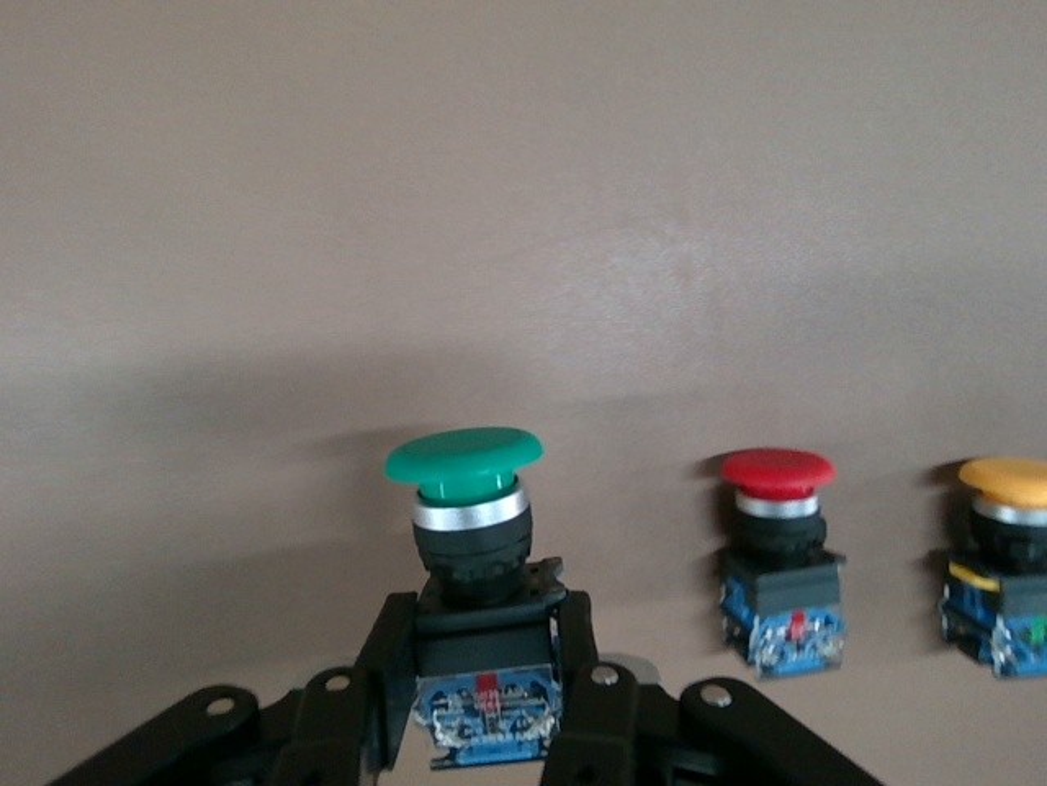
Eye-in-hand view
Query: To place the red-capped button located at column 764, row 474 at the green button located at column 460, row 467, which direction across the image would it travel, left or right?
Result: left
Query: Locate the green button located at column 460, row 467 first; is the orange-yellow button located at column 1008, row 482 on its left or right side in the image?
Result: right
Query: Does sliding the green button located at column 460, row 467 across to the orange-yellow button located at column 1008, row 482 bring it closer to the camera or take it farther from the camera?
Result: farther
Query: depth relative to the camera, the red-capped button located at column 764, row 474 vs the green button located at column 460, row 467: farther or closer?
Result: farther
